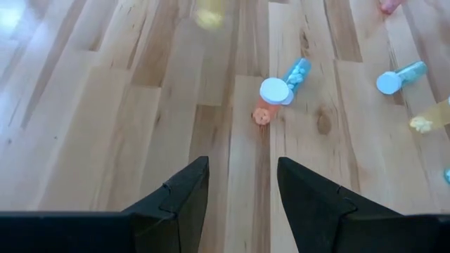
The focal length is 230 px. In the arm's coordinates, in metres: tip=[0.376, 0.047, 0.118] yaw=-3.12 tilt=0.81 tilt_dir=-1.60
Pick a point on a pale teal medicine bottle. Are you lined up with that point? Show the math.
Pale teal medicine bottle: at (392, 80)
Spot straight below the gripper: (230, 205)
Error right in the image ≈ 0.200 m
Error up in the image ≈ 0.145 m
Image right, in the arm's axes = (cos(yaw), sin(yaw)) = (cos(-3.12), sin(-3.12)) = (-1.000, -0.022)
Image up, in the arm's axes = (-sin(yaw), cos(yaw)) = (0.022, -1.000)
Move = error right × image right + error up × image up = 0.200 × (-1.000, -0.022) + 0.145 × (0.022, -1.000) = (-0.197, -0.149) m
New position = tip + move = (0.376, 0.047) + (-0.197, -0.149) = (0.179, -0.102) m
Length of the move = √((-0.197)² + (-0.149)²) = 0.247 m
Lined up (within 0.02 m)? 0.247 ≥ 0.02, so no
